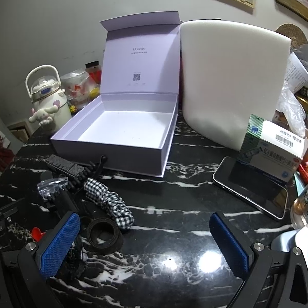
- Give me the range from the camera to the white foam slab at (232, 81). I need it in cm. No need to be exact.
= 23
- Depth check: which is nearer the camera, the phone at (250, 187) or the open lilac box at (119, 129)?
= phone
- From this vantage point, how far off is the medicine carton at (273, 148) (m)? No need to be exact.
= 0.21
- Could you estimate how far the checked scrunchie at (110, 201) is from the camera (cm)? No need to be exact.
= 18
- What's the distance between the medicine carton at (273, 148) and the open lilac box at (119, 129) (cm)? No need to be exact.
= 33
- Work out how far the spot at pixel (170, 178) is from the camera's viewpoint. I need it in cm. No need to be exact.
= 25
